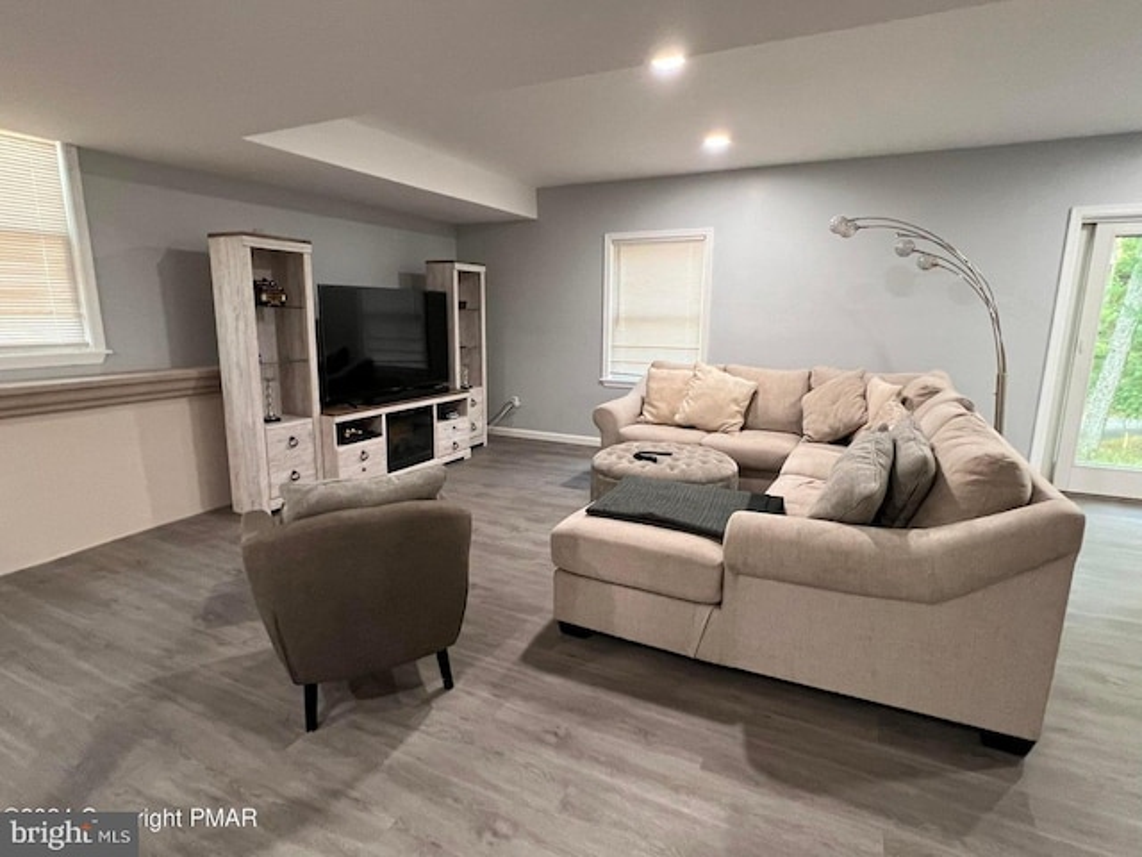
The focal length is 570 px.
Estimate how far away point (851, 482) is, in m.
1.891
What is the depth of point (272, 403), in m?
3.961
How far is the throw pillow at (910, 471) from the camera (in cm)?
190.3
